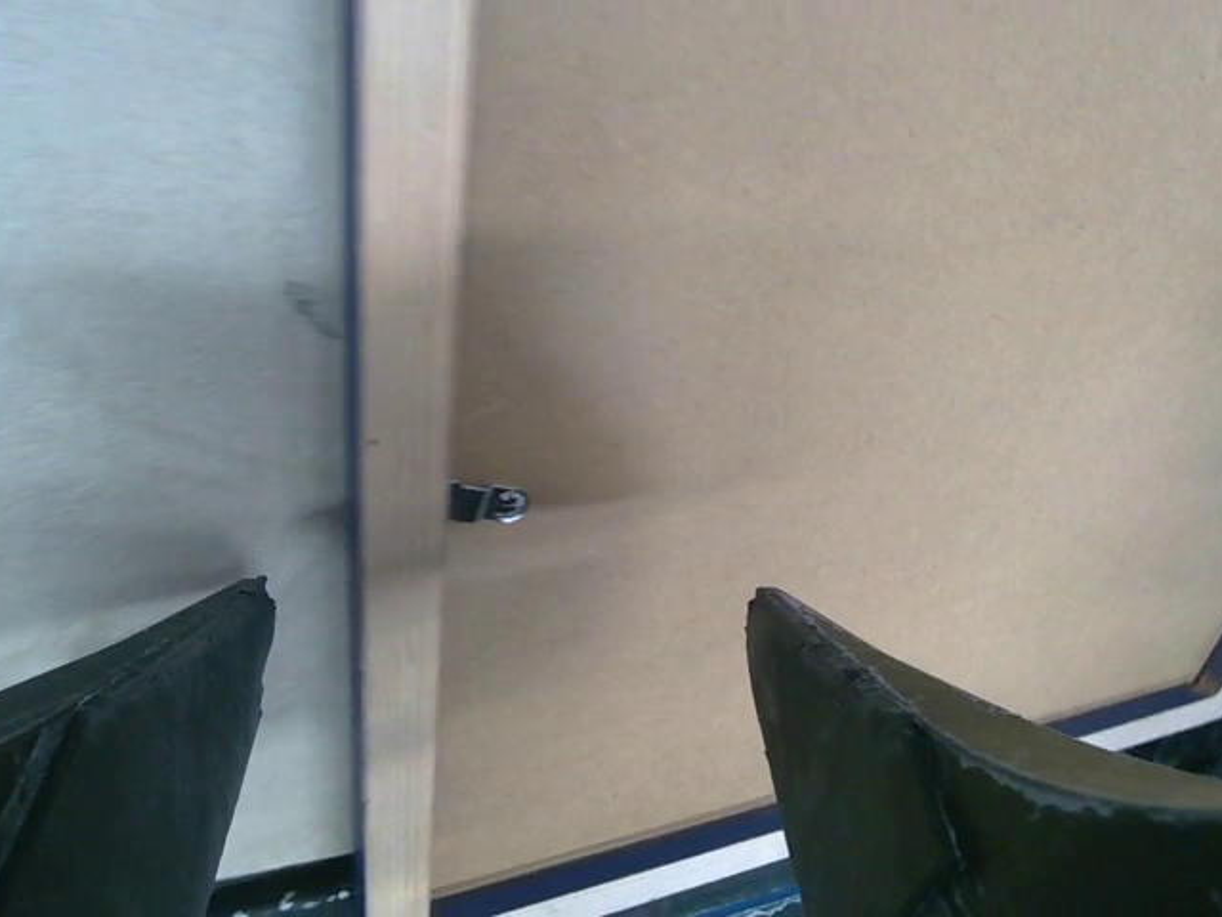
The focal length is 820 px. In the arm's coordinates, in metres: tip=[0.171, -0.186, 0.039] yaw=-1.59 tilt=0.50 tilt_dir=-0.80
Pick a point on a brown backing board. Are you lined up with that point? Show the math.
Brown backing board: pixel (909, 266)
Going straight down, the gripper lands at: (473, 534)
Error right in the image ≈ 0.100 m
Error up in the image ≈ 0.047 m
Image right, in the arm's axes = (cos(yaw), sin(yaw)) = (cos(-1.59), sin(-1.59)) = (-0.019, -1.000)
Image up, in the arm's axes = (-sin(yaw), cos(yaw)) = (1.000, -0.019)
Move = error right × image right + error up × image up = 0.100 × (-0.019, -1.000) + 0.047 × (1.000, -0.019) = (0.045, -0.101) m
Target = tip + move = (0.171, -0.186) + (0.045, -0.101) = (0.216, -0.287) m
Distance to move = √(0.045² + (-0.101)²) = 0.111 m
Lined up (within 0.02 m)? 0.111 ≥ 0.02, so no
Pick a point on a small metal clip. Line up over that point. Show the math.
Small metal clip: pixel (478, 501)
Going straight down, the gripper lands at: (473, 534)
Error right in the image ≈ 0.001 m
Error up in the image ≈ 0.009 m
Image right, in the arm's axes = (cos(yaw), sin(yaw)) = (cos(-1.59), sin(-1.59)) = (-0.019, -1.000)
Image up, in the arm's axes = (-sin(yaw), cos(yaw)) = (1.000, -0.019)
Move = error right × image right + error up × image up = 0.001 × (-0.019, -1.000) + 0.009 × (1.000, -0.019) = (0.009, -0.001) m
Target = tip + move = (0.171, -0.186) + (0.009, -0.001) = (0.180, -0.187) m
Distance to move = √(0.009² + (-0.001)²) = 0.009 m
Lined up before the move (within 0.02 m)? 0.009 < 0.02, so yes
